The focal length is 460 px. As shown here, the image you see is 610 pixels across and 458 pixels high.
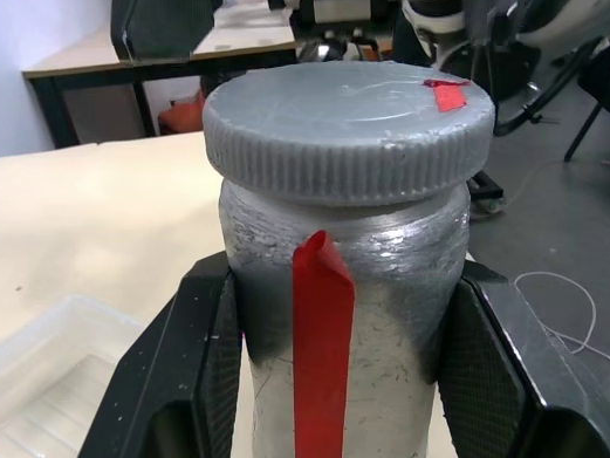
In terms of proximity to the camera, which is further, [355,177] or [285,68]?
[285,68]

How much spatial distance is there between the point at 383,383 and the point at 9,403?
29.5 centimetres

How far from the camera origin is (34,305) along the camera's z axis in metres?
0.372

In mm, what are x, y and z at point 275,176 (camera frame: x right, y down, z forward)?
(-4, -7, 63)

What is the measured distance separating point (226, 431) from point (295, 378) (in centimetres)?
1.4

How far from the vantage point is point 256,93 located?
0.080 m

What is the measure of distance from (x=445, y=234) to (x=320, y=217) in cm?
2.0

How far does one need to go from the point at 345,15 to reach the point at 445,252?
11.5cm

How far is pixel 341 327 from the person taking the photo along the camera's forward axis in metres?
0.070

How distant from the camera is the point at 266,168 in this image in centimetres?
6.3

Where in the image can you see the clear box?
[8, 385]

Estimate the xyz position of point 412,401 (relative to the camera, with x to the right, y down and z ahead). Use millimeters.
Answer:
(20, 31, 83)

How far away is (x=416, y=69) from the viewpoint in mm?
89

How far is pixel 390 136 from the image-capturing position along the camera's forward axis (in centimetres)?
6.1

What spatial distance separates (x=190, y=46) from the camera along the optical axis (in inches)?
4.46

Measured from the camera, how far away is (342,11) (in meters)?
0.154

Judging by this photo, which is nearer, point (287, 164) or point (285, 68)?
point (287, 164)
